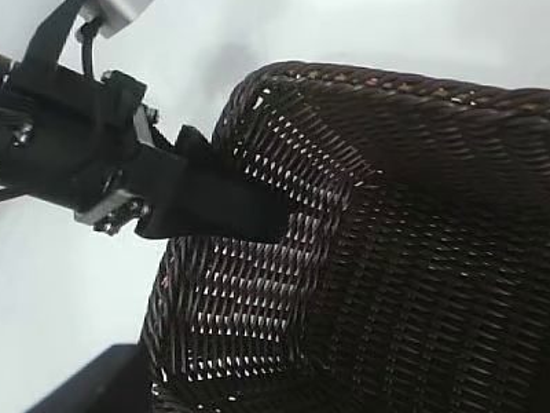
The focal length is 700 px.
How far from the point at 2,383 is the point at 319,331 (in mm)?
303

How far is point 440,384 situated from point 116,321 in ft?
0.872

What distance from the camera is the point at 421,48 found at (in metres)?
0.418

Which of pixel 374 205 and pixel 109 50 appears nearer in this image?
pixel 374 205

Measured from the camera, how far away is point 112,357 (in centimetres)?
11.3

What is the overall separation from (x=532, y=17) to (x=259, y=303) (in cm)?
21.6

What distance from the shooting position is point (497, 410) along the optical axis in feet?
1.004

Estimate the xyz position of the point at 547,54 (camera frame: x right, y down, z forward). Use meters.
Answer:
(0.144, -0.080, 0.364)

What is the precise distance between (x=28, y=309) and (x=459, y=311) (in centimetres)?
37.2

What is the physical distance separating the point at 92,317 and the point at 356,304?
23.8cm

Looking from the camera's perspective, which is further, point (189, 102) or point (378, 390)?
point (189, 102)

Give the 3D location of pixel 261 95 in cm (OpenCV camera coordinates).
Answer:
(-0.6, -5.3, 33.9)

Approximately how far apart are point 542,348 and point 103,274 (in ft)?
1.115

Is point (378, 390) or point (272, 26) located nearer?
point (378, 390)

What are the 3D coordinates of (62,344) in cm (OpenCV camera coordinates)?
(-15.5, 10.2, 53.7)

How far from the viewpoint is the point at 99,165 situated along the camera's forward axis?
31.1 cm

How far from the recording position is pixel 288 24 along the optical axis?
50.9cm

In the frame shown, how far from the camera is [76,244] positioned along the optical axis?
0.572 m

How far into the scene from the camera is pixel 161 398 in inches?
12.53

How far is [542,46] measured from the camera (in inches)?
14.51

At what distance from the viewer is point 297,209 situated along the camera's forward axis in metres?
0.385
